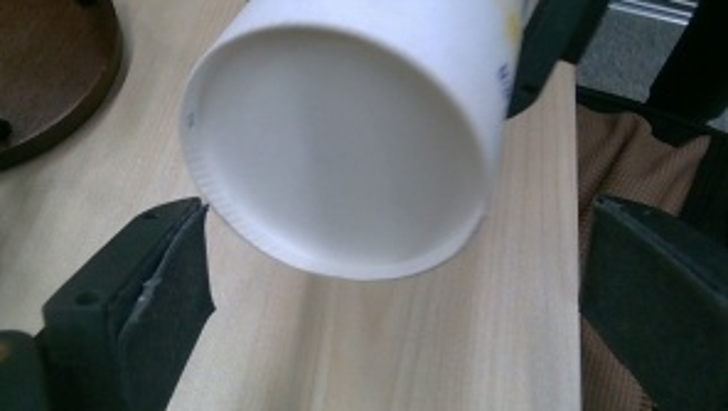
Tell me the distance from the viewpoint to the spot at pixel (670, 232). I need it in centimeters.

7.1 cm

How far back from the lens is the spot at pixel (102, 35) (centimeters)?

19.5 cm

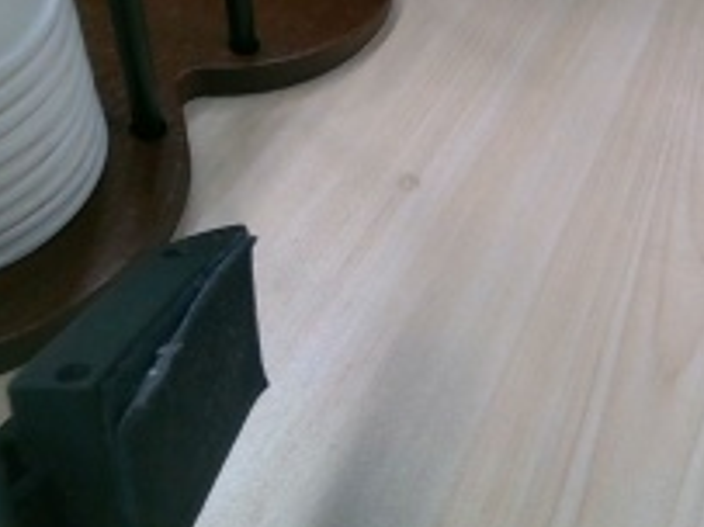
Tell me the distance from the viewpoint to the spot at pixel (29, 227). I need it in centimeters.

16.4 cm

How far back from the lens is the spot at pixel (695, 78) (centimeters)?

23.0 cm

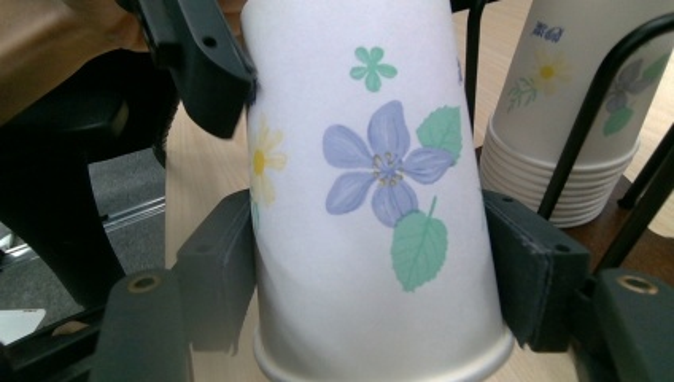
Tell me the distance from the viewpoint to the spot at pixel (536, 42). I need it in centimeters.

15.3 cm

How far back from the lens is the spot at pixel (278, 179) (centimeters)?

7.0 cm

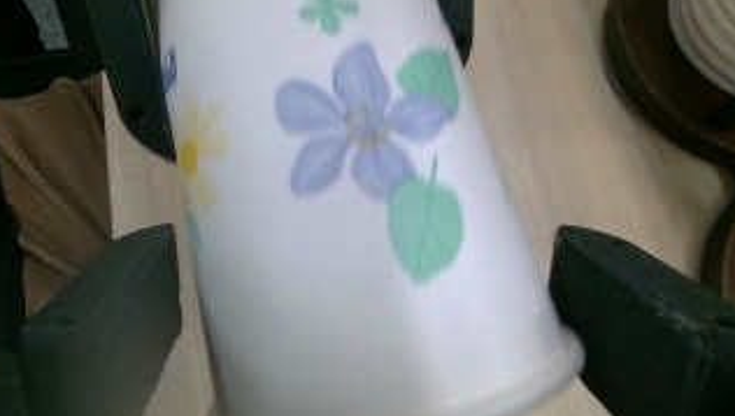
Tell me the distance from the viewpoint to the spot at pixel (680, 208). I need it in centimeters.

18.0 cm

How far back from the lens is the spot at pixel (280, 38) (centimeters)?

7.2 cm

